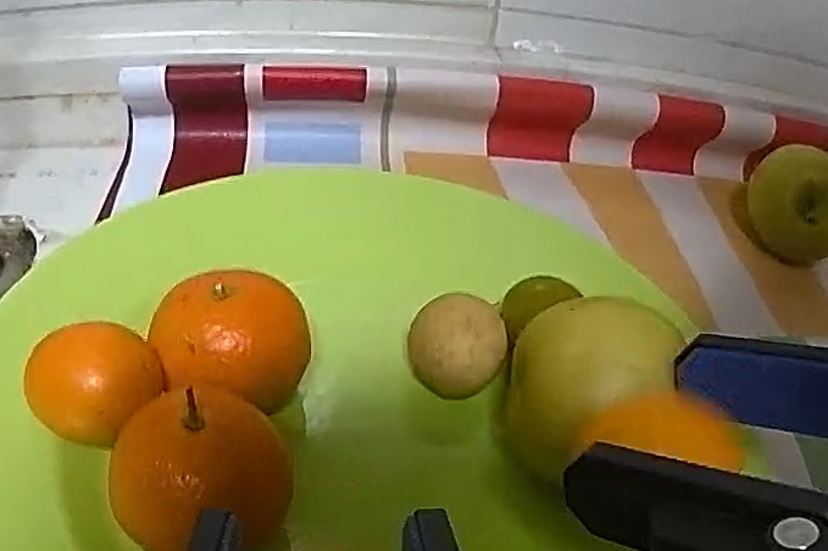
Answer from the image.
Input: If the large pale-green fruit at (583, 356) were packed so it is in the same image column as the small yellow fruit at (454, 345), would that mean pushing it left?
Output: yes
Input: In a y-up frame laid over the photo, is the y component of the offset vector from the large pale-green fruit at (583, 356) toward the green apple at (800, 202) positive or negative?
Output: positive
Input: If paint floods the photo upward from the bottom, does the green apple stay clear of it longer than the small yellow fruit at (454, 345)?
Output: yes
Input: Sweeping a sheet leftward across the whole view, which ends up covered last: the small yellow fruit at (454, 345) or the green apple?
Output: the small yellow fruit
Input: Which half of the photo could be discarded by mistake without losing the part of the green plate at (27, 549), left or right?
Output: right
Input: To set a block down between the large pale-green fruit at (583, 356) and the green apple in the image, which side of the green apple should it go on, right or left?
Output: left
